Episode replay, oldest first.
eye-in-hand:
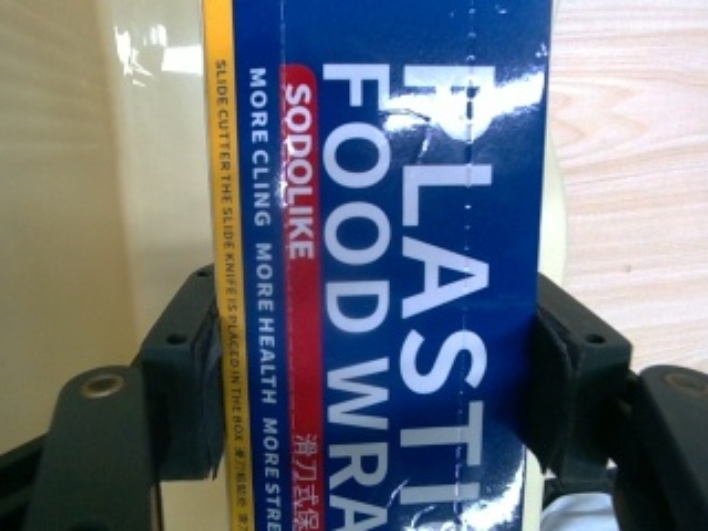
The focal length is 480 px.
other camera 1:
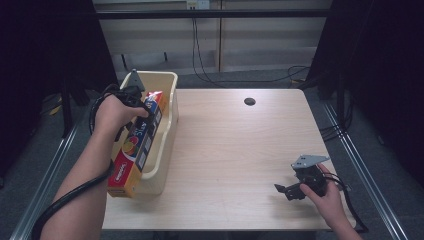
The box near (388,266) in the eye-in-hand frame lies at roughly 8 cm from the camera.
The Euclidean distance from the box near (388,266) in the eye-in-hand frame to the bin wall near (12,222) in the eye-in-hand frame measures 13 cm.
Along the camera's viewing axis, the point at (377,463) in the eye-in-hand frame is 8 cm out.
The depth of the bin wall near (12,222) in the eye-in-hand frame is 14 cm.
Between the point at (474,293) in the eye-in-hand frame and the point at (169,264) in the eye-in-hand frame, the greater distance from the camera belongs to the point at (169,264) in the eye-in-hand frame.
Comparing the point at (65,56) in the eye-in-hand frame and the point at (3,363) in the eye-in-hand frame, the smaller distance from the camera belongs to the point at (3,363) in the eye-in-hand frame.
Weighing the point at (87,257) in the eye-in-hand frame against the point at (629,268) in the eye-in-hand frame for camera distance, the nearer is the point at (87,257) in the eye-in-hand frame.
